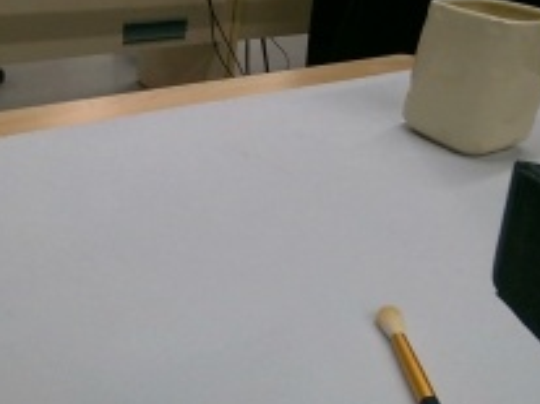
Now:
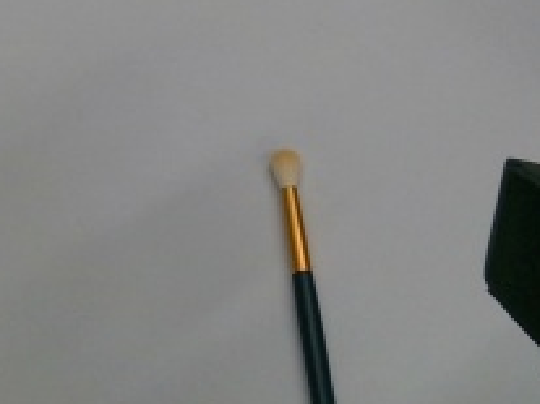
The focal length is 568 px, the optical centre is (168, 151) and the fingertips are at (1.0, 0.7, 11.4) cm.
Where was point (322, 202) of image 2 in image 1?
[428, 349]
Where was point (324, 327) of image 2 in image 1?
out of view
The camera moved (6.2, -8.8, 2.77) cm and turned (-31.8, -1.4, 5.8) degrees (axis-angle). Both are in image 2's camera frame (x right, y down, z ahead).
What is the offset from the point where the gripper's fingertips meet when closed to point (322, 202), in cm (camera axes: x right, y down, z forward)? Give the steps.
Match in image 1: (428, 349)
Lens distortion: small
Corrected for the turn = (428, 349) rotated by (31.8, 1.4, -5.8) degrees = (442, -3)
Parallax in y = -3 − 202 = -205 px
Pixels from centre = -3 − 151 = -154 px
Depth = (focal length × move down − pixels from centre × move ahead) ÷ parallax = (568 × (-8.8) − (-154) × 2.77) ÷ (-205) = (-4998.4 − (-426.58)) ÷ (-205) = -4571.82 ÷ (-205) = 22.3 cm
Right of the camera = (x − centre x) × depth ÷ focal length = (322 − 168) × 22.3 ÷ 568 = 6.0 cm
Down from the camera = (y − centre y) × depth ÷ focal length = (202 − 151) × 22.3 ÷ 568 = 2.0 cm
Offset = (right, down, depth) − fingertips = (6.0, 2.0, 22.3) − (1.0, 0.7, 11.4) = (5.0, 1.3, 10.9) cm
Would closing now pinch that exact spot? no
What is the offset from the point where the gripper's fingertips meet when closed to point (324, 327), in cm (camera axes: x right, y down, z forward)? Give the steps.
Match in image 1: out of view, so can't triangulate
Depth ≈ 19.9 cm
Right of the camera = (x − centre x) × depth ÷ focal length = (324 − 168) × 19.9 ÷ 568 = 5.5 cm
Down from the camera = (y − centre y) × depth ÷ focal length = (327 − 151) × 19.9 ÷ 568 = 6.2 cm
Offset = (right, down, depth) − fingertips = (5.5, 6.2, 19.9) − (1.0, 0.7, 11.4) = (4.5, 5.5, 8.5) cm
Would closing now pinch that exact spot? no
